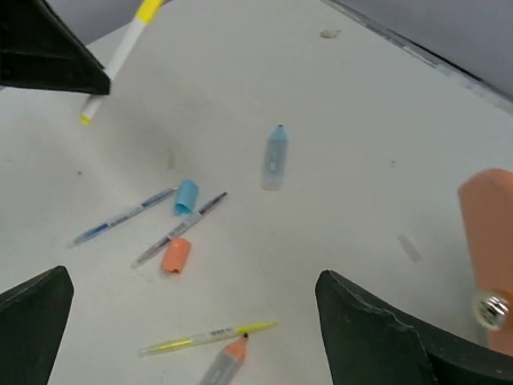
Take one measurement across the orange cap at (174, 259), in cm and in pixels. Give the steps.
Physical size ≈ 4.1 cm
Opposite edges: (170, 271), (183, 239)
Apparent size = √((183 - 170)² + (271 - 239)²) = 35 px
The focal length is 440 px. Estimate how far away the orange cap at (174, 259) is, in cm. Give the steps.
Distance = focal length × physical size / apparent size = 440 × 4.1 / 35 = 51.5 cm
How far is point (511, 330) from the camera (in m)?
0.238
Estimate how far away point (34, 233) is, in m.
0.559
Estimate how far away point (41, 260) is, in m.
0.537
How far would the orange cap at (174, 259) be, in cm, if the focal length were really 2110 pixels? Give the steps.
Distance = focal length × physical size / apparent size = 2110 × 4.1 / 35 = 247.2 cm
